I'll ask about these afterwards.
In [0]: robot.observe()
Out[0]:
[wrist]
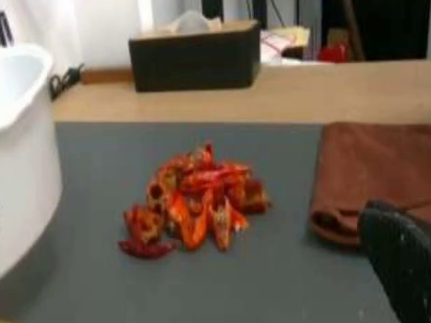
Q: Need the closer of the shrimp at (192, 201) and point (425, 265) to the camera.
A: point (425, 265)
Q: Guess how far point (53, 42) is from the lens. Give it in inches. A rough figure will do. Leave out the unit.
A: 40
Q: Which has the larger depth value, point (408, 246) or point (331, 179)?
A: point (331, 179)
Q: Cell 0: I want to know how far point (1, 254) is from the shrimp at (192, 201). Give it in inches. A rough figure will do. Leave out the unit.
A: 9
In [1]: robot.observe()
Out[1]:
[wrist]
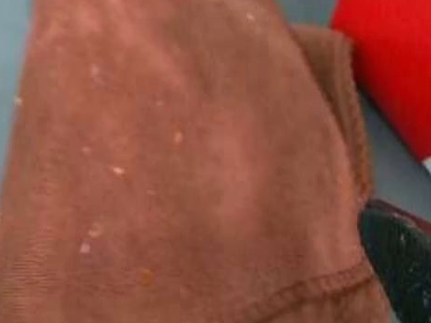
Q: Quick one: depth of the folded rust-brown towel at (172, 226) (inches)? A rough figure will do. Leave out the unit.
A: 7
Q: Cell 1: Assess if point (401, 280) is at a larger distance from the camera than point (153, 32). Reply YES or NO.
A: NO
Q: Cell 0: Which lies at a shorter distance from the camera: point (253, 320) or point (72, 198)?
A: point (253, 320)
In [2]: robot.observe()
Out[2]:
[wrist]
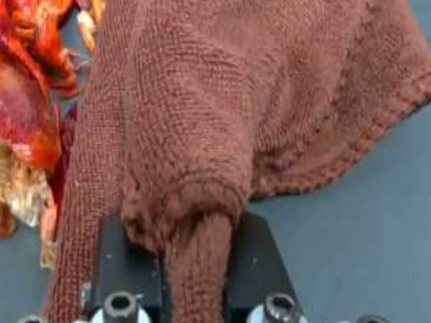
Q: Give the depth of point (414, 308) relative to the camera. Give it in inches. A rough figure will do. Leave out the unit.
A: 7
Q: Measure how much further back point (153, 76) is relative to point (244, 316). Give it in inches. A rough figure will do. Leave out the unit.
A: 1
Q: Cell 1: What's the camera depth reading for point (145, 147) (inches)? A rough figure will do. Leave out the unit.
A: 7
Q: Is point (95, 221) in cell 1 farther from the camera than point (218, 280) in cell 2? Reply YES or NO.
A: YES
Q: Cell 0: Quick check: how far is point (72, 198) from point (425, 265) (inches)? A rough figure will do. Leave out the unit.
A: 20
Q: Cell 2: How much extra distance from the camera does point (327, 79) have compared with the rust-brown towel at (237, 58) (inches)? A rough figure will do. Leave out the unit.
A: 1
